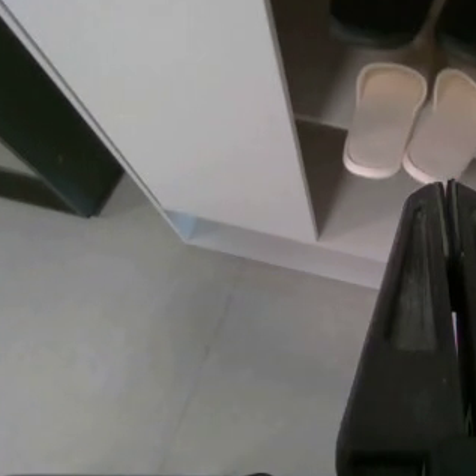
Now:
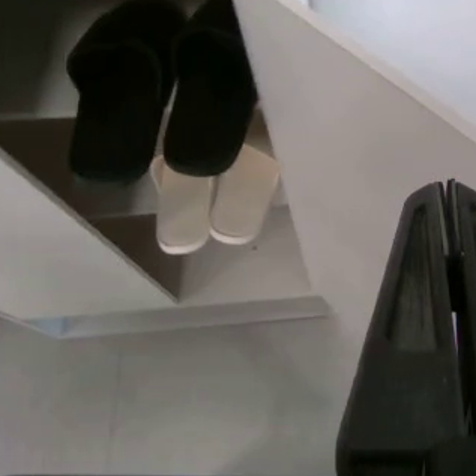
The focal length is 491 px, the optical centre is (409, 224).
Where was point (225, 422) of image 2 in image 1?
[324, 383]
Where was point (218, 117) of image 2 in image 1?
out of view
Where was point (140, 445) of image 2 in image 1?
[233, 375]
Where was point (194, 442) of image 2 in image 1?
[287, 392]
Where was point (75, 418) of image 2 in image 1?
[181, 325]
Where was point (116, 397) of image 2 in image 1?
[225, 317]
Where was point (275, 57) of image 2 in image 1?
out of view
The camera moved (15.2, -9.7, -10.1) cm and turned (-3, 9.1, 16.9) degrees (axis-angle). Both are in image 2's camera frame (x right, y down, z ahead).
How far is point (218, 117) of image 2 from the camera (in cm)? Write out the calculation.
Match in image 1: out of view, so can't triangulate
Depth ~ 51.0 cm
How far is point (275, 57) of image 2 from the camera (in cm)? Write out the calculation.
Match in image 1: out of view, so can't triangulate
Depth ~ 36.9 cm
